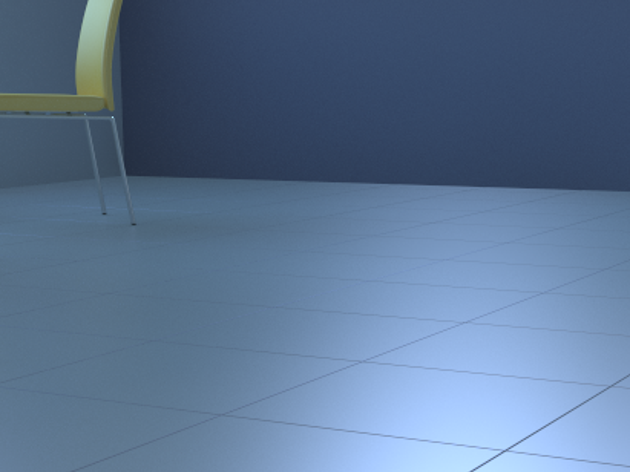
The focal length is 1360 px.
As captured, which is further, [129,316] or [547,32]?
[547,32]

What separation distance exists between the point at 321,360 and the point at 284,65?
3.64m

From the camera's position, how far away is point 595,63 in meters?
4.85

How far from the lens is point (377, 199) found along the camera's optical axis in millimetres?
4669

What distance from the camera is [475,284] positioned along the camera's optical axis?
2.74 metres

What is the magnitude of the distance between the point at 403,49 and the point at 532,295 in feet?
9.18

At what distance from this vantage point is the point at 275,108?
5.60 m

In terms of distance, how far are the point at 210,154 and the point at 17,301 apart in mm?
3176

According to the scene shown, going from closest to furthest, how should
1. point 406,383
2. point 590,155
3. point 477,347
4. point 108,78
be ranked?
point 406,383 < point 477,347 < point 108,78 < point 590,155

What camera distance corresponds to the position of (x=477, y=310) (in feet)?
7.98

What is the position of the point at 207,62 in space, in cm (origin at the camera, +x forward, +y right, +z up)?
(575, -44, 73)

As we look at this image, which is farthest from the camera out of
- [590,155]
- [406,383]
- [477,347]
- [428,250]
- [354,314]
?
[590,155]

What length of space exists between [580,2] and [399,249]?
6.30 feet

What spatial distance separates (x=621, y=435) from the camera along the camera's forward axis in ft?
5.12

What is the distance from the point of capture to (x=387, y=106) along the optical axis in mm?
5323

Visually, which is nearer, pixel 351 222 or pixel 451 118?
pixel 351 222

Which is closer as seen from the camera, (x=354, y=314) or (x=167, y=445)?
(x=167, y=445)

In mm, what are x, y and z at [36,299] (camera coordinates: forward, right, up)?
(2668, -533, -122)

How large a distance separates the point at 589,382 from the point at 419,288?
876 mm

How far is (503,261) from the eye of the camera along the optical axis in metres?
3.07

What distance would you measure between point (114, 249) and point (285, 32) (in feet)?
7.53

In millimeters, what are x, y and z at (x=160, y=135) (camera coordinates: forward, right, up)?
(5925, -660, 431)

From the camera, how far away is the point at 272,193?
4.99m
